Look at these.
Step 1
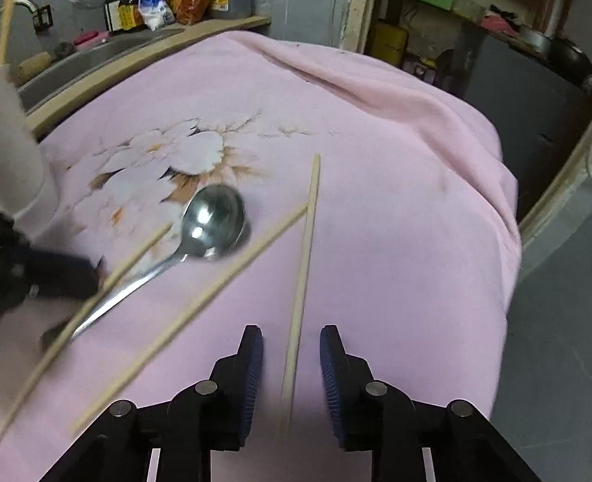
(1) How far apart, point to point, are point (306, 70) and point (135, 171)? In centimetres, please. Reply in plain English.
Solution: Around 21.7 centimetres, point to point.
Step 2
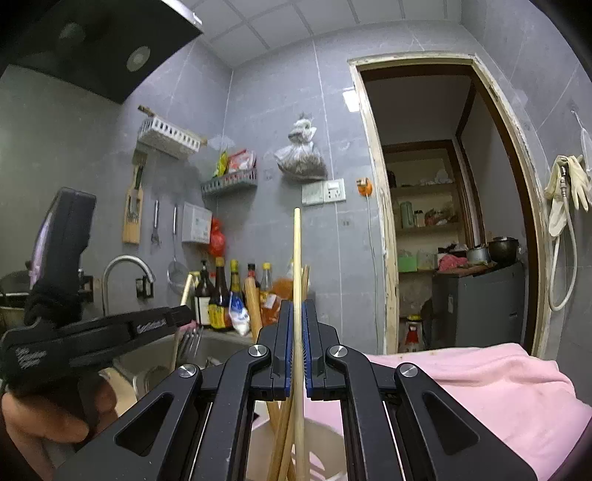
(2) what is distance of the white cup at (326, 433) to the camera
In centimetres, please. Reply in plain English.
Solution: Roughly 9.5 centimetres.
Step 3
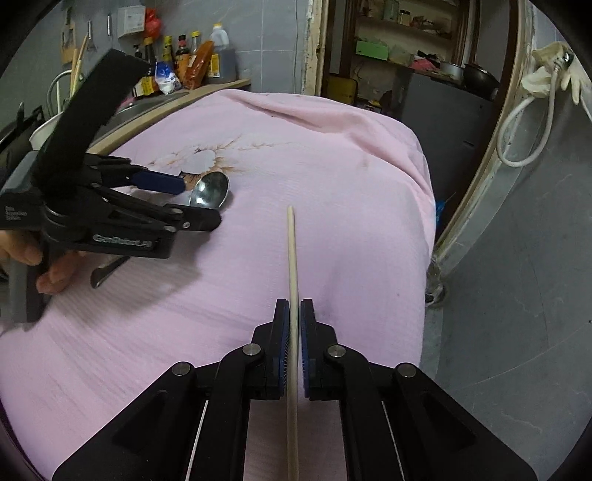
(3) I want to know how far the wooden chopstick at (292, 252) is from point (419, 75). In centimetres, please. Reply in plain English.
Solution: Roughly 108.7 centimetres in a straight line.
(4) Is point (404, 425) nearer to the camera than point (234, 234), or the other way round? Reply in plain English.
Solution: The nearer one is point (404, 425).
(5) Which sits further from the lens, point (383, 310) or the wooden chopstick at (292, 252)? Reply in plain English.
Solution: Looks like the wooden chopstick at (292, 252).
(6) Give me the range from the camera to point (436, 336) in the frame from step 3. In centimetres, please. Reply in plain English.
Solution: 82.2 centimetres or so.
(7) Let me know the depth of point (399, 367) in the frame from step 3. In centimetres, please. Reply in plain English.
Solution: Point (399, 367) in the frame from step 3 sits about 6.5 centimetres away.
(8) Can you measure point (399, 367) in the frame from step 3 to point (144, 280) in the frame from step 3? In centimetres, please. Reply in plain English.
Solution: About 16.6 centimetres, straight-line.
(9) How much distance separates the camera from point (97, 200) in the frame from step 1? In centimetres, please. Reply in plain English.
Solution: I'd estimate 17.1 centimetres.
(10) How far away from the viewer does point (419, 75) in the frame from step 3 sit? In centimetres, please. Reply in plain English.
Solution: Roughly 68.0 centimetres.
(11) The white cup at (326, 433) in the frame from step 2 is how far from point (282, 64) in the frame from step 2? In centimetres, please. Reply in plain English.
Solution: Looks like 149.8 centimetres.
